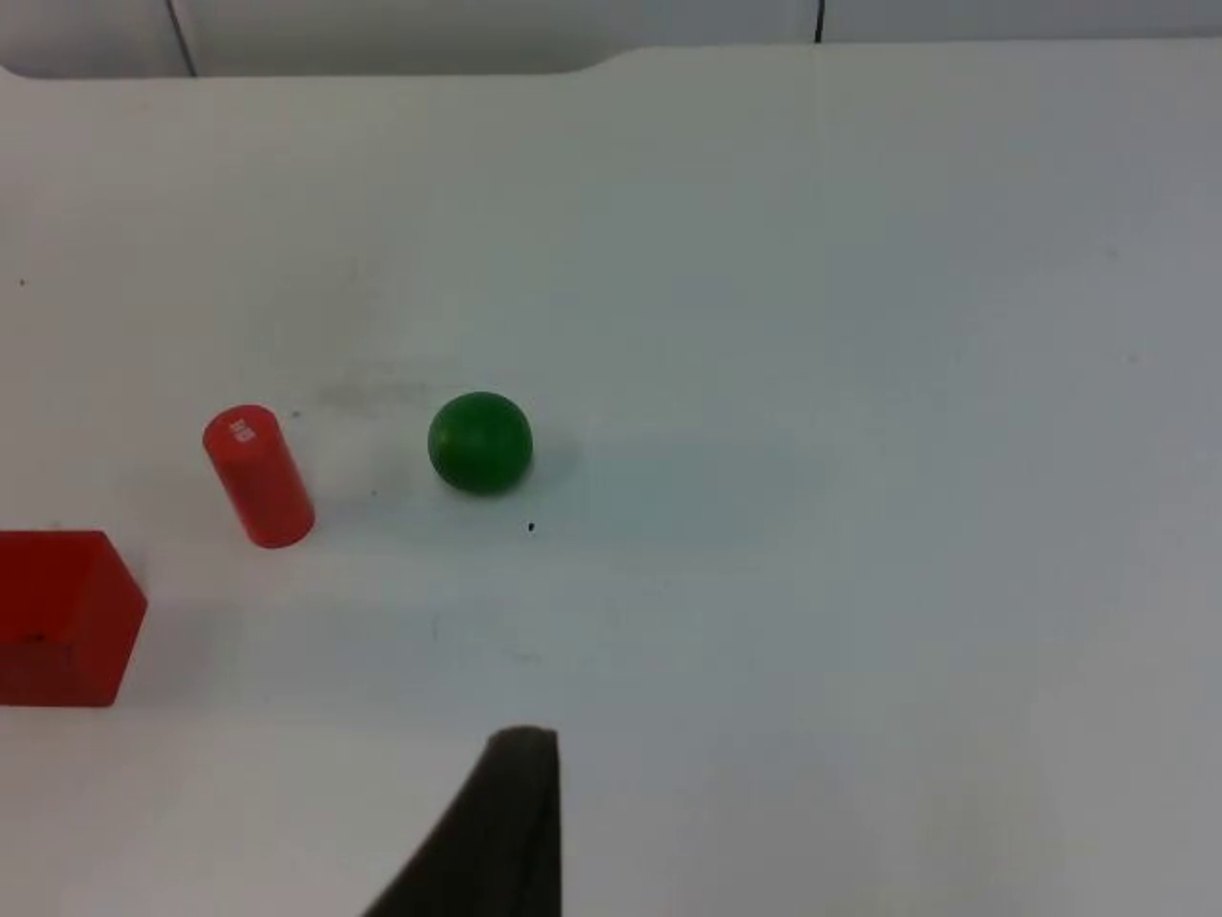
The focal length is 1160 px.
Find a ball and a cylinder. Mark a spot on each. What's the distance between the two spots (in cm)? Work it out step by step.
Ball: pixel (480, 440), depth ≈ 47.4 cm
Cylinder: pixel (258, 476), depth ≈ 45.0 cm
Gap in the image plane ≈ 8.4 cm
Depth gap = 47.4 - 45.0 = 2.4 cm
Distance = sqrt(gap in the image plane^2 + depth gap^2) = sqrt(8.4^2 + 2.4^2) = 8.7 cm
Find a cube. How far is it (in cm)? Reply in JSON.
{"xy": [58, 616], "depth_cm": 40.9}
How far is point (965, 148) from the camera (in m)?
0.645
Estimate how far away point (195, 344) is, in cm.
56.6
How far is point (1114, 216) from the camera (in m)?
0.602
